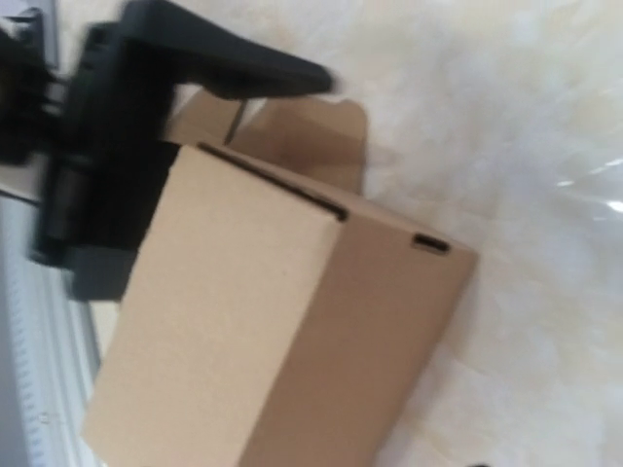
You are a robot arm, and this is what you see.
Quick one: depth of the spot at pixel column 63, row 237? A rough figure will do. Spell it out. eighteen centimetres
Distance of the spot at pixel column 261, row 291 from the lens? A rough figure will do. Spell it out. twelve centimetres
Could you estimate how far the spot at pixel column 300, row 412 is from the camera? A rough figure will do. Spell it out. thirteen centimetres
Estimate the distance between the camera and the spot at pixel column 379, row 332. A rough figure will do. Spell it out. fifteen centimetres
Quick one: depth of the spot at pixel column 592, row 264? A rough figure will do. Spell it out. seventeen centimetres
